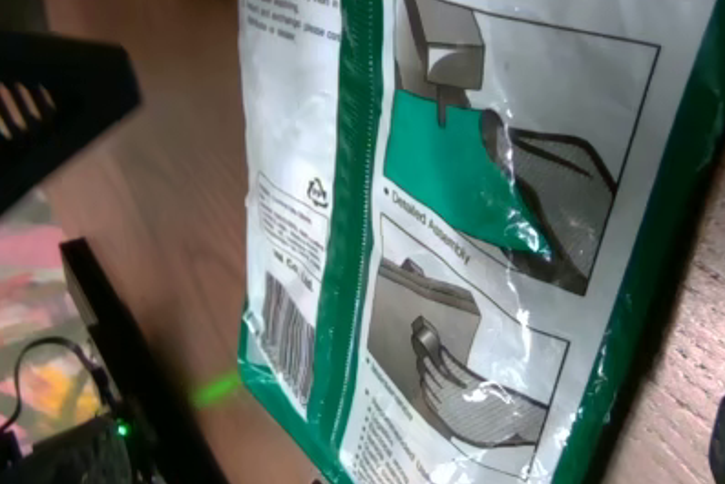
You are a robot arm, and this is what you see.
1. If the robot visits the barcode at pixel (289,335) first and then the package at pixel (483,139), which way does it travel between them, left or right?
Right.
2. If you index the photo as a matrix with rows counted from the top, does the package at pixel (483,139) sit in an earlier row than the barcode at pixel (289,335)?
Yes.
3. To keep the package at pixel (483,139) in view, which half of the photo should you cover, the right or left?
Left.
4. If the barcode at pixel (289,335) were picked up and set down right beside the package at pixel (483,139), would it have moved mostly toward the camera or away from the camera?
Toward the camera.
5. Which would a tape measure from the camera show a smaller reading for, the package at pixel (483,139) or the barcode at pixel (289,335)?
The package.
